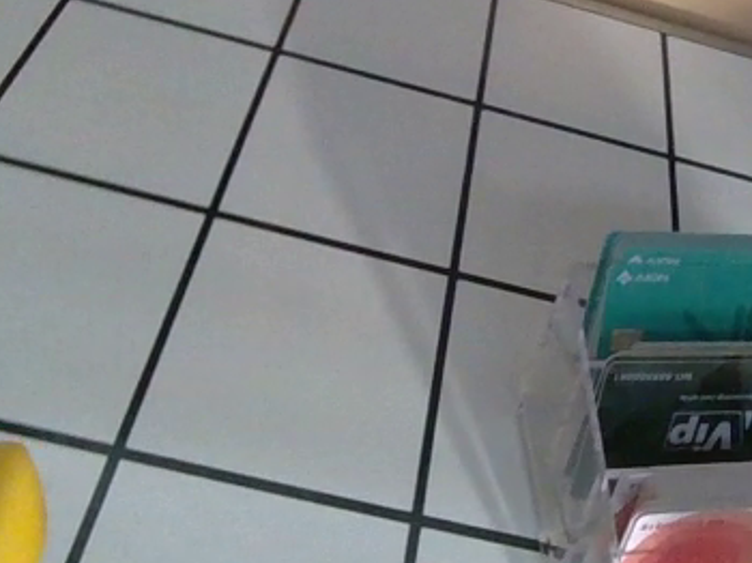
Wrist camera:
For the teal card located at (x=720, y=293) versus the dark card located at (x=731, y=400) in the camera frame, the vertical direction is up.
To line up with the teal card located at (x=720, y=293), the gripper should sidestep right.
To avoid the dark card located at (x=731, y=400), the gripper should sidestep left.
